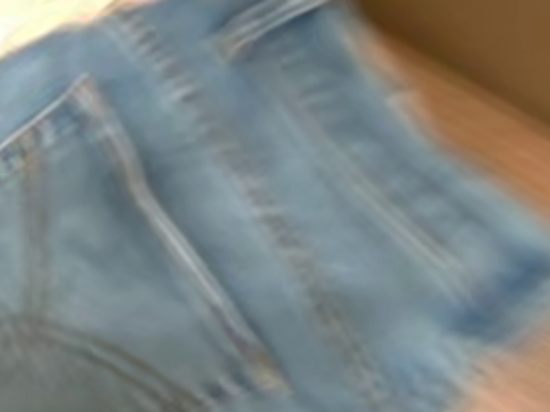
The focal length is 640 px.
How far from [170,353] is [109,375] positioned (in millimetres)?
24

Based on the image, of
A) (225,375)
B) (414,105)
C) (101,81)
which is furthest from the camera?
(414,105)

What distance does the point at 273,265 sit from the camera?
9.80 inches

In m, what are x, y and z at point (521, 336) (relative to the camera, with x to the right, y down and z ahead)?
(0.089, 0.047, 0.236)

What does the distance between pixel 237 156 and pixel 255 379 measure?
88 mm

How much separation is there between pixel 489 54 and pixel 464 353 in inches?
6.81

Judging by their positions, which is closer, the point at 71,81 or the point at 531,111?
the point at 71,81

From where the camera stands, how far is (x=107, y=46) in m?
0.261

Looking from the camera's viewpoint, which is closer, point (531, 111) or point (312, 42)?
point (312, 42)

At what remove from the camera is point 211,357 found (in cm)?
23.9

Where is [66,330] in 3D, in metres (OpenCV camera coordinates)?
(-0.080, 0.048, 0.238)

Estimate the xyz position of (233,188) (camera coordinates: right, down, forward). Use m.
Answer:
(-0.017, -0.007, 0.256)

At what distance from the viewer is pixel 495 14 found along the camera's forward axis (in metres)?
0.318

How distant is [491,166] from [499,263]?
13.0 cm

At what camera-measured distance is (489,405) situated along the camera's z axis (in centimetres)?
32.3

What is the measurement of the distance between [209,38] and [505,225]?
138 millimetres

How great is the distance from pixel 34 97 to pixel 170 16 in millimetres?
65

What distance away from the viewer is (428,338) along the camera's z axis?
23.8cm

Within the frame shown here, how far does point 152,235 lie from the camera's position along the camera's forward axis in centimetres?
24.8

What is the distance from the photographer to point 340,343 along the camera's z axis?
0.788 feet

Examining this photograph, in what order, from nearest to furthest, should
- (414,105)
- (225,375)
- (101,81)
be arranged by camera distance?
(225,375) → (101,81) → (414,105)

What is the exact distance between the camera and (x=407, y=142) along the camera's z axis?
265 millimetres
